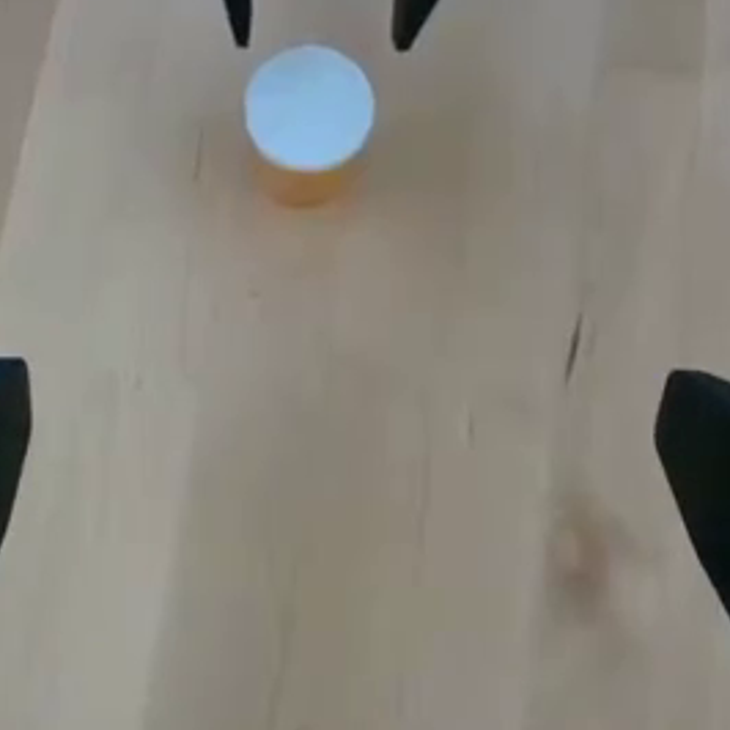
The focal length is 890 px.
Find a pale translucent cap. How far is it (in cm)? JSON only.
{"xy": [308, 94], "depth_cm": 31.2}
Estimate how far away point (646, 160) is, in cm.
37.6
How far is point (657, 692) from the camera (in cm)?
33.4
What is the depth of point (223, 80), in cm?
38.2
